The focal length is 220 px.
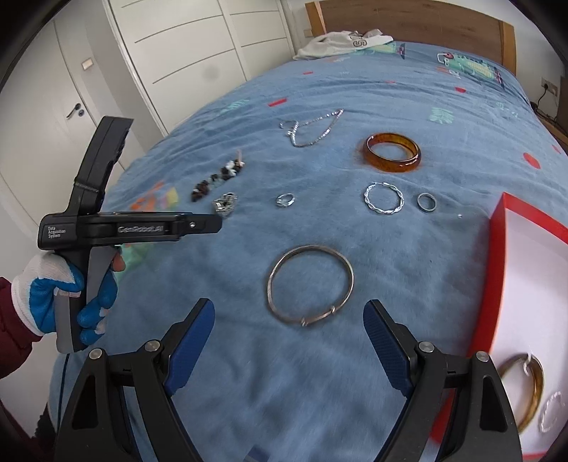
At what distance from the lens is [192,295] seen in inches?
7.68

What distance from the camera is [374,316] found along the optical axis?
0.097 m

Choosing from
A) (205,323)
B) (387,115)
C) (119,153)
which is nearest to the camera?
(205,323)

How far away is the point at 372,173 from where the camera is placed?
218mm

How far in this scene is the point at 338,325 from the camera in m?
0.143

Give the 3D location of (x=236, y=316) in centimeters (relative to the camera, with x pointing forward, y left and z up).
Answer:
(17.0, 4.3, -6.1)

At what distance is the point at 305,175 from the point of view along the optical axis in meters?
0.243

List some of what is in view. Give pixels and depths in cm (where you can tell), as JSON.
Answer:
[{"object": "thin silver bangle", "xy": [311, 284]}, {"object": "red box", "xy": [497, 270]}, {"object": "blue bedspread", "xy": [249, 355], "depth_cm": 14.7}]

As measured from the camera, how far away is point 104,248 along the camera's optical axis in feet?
0.459

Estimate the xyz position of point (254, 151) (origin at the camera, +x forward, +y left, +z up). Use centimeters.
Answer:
(30.7, 5.3, 13.7)

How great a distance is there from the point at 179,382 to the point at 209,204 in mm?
235

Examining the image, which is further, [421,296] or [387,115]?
[387,115]

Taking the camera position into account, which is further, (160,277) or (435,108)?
(435,108)

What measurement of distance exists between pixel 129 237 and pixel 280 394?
15.0 cm

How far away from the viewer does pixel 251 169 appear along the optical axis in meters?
0.281

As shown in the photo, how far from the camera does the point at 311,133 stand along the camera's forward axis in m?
0.300

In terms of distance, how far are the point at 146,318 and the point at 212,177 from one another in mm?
211

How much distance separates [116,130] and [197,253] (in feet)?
0.497
